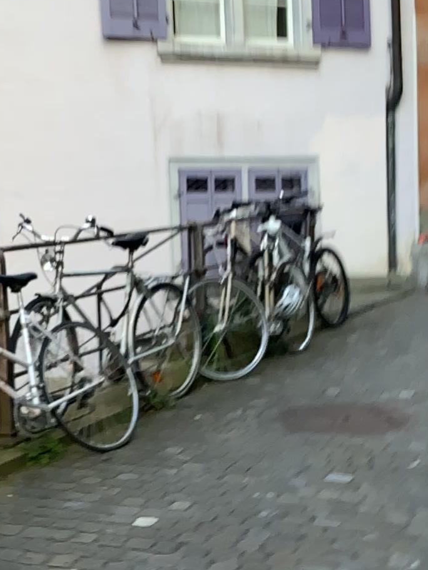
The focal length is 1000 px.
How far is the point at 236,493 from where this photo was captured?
160 inches

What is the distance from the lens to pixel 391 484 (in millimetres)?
4124

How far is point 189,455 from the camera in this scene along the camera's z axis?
461cm

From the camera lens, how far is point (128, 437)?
4951 mm

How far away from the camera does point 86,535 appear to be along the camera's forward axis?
11.9 ft

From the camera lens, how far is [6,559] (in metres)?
3.41
